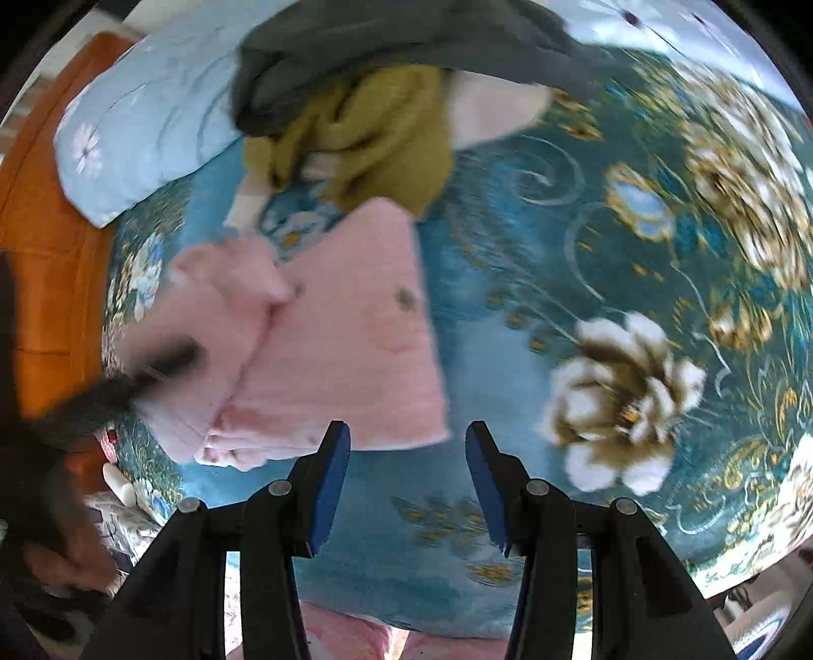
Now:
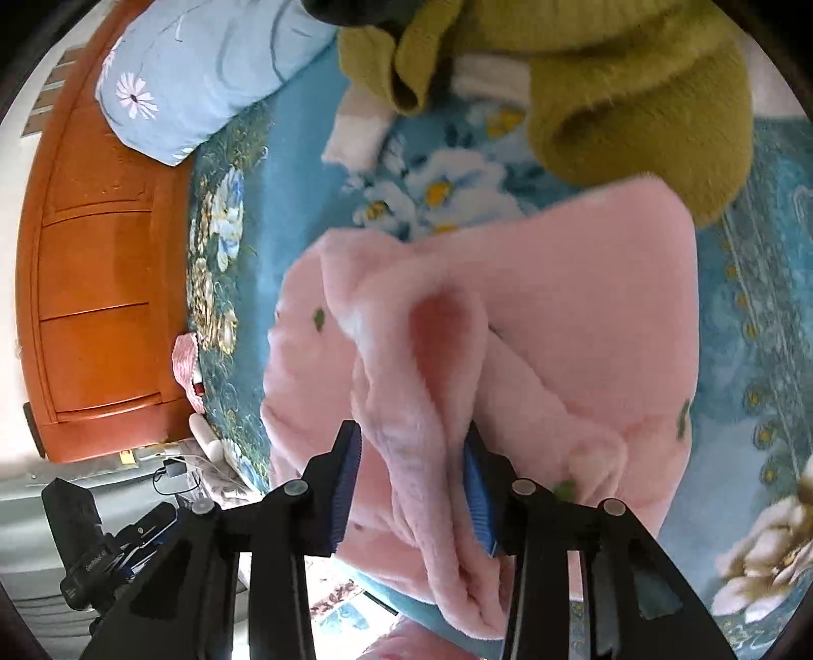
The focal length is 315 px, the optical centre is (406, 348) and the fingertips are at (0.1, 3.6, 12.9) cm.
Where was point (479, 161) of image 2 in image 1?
[314, 217]
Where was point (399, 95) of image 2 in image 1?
[275, 179]
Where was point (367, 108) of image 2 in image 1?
[255, 189]
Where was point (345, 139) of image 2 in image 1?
[240, 211]
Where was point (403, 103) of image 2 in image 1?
[276, 185]
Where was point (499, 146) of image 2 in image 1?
[325, 206]
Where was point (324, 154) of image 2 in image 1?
[225, 221]
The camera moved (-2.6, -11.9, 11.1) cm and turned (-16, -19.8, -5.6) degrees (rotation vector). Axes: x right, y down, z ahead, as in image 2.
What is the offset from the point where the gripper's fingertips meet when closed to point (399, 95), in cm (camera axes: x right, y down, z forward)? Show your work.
In image 1: (275, 179)
Lens distortion: too large to triangulate
Estimated depth ≈ 16.2 cm
Right of the camera ≈ -0.4 cm
Down from the camera ≈ -17.3 cm
From the fingertips = (right, down, depth) - fingertips = (-0.4, -17.3, 16.2) - (0.1, 3.6, 12.9) = (-0.5, -20.9, 3.3) cm
Between the fingers? no
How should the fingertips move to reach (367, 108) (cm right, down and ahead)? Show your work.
In image 1: (255, 189)
Lens distortion: too large to triangulate
Estimated depth ≈ 21.4 cm
Right of the camera ≈ -3.4 cm
Down from the camera ≈ -21.1 cm
From the fingertips = (right, down, depth) - fingertips = (-3.4, -21.1, 21.4) - (0.1, 3.6, 12.9) = (-3.5, -24.7, 8.5) cm
Between the fingers? no
